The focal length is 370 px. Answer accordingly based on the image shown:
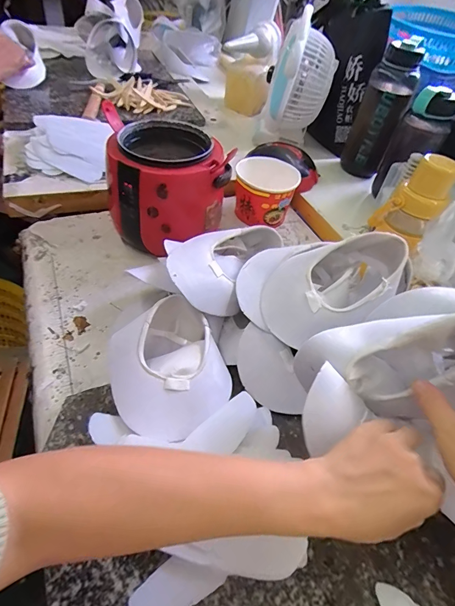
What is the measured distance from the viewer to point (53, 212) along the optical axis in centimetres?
66.1

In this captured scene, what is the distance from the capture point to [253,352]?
438mm

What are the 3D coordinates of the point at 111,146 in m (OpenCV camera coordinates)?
(-0.177, -0.238, 0.558)

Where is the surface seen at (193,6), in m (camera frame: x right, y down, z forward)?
(-0.137, -1.184, 1.464)

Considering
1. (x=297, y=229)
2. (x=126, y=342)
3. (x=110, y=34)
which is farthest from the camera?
(x=110, y=34)

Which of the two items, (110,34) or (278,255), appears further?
(110,34)

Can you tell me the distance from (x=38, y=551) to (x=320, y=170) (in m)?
0.853

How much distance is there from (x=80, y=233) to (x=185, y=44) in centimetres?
107.3

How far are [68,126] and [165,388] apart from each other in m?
0.600

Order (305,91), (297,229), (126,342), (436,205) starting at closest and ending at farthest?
(126,342), (436,205), (297,229), (305,91)

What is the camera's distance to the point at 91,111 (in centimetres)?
84.3

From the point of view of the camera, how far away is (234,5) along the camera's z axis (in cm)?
147.8

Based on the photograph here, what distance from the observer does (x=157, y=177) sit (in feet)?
1.647

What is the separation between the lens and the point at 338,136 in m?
0.962

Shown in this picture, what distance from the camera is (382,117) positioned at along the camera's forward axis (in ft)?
2.496

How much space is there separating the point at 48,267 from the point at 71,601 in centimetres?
43.3

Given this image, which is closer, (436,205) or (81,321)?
(81,321)

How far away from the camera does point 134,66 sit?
111.7 centimetres

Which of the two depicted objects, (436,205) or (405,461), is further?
(436,205)

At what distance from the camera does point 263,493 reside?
239mm

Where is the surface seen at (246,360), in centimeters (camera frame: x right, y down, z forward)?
(2.3, 6.9, 43.9)

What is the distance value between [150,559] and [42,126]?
2.500ft

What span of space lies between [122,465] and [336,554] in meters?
0.226
